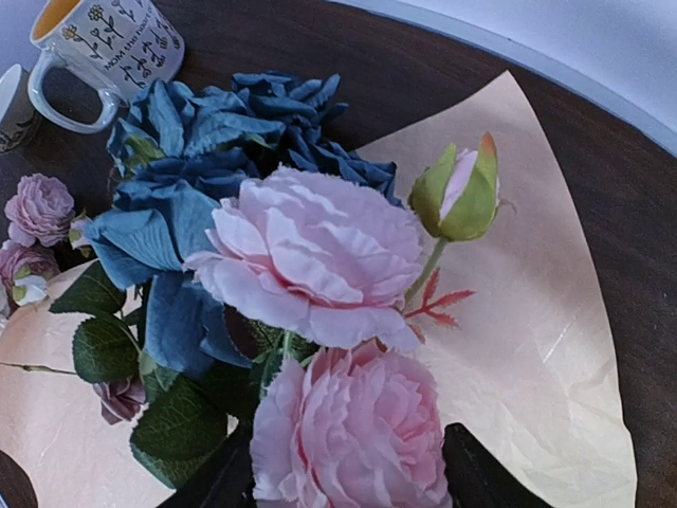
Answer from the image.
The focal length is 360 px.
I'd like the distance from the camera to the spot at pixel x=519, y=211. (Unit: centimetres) 18 cm
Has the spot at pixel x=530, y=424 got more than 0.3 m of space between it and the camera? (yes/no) no
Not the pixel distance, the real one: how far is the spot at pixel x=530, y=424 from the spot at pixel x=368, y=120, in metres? 0.21 m
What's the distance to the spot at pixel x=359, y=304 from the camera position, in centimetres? 9 cm
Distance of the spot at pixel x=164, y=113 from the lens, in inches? 5 in
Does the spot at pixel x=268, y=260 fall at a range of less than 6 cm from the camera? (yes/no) no
